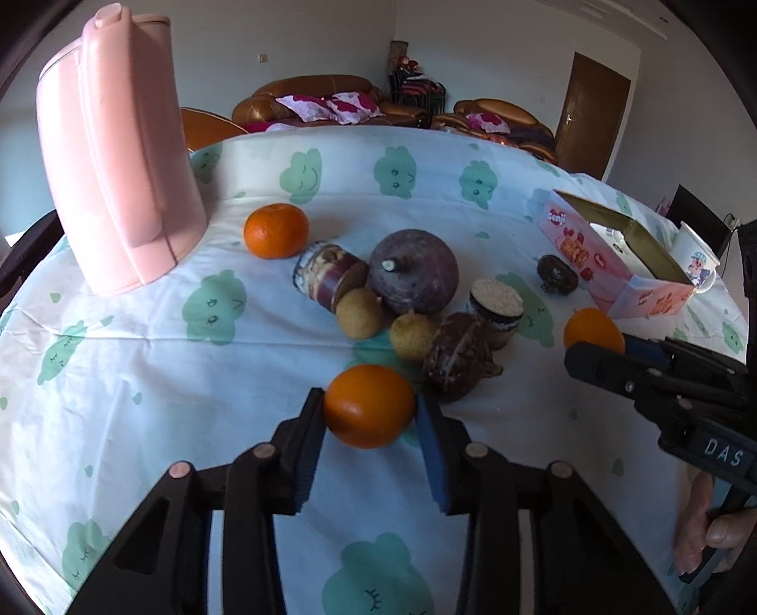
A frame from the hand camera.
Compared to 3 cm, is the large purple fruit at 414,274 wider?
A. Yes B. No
A. Yes
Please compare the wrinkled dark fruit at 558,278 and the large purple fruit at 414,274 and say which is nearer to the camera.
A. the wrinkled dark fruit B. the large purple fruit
B. the large purple fruit
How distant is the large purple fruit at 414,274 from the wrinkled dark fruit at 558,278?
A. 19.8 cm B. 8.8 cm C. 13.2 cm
C. 13.2 cm
